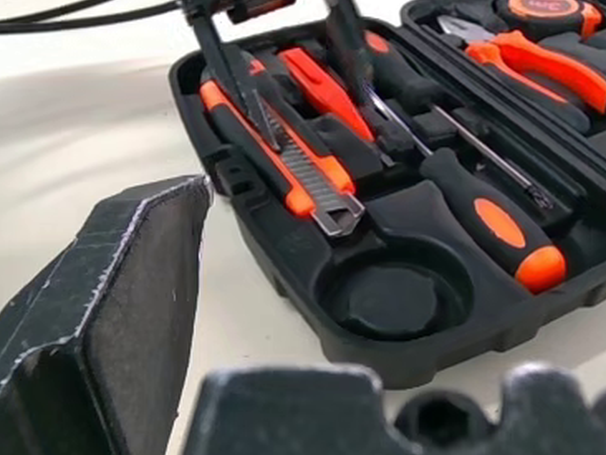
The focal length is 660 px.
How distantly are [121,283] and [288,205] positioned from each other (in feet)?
0.701

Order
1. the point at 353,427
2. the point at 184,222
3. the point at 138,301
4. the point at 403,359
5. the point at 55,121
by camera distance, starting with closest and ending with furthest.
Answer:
the point at 353,427
the point at 138,301
the point at 184,222
the point at 403,359
the point at 55,121

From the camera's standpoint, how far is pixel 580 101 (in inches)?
13.31

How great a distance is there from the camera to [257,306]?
273 mm

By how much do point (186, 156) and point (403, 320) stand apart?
0.555ft

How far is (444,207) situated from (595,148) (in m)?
0.083

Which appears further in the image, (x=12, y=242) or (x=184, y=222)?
(x=12, y=242)

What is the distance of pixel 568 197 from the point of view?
0.916 feet

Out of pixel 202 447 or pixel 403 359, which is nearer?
pixel 202 447

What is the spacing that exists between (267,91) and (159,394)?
11.03 inches

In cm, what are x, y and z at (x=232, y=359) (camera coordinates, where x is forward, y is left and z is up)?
(25.3, 2.6, -4.9)

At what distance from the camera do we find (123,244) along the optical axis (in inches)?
2.81

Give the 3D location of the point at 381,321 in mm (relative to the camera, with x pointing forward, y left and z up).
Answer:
(237, -29, -34)

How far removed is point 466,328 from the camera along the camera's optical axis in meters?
0.221

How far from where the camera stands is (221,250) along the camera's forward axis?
30.0 centimetres

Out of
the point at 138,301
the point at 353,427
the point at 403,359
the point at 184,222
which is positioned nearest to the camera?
the point at 353,427

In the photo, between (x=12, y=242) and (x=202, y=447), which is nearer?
(x=202, y=447)

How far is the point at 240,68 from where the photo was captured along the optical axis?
0.322m

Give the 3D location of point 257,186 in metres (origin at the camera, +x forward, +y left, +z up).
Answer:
(0.289, 0.019, 0.019)

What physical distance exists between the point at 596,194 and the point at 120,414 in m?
0.253

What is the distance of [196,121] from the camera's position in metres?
0.337

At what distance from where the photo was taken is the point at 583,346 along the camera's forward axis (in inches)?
9.58
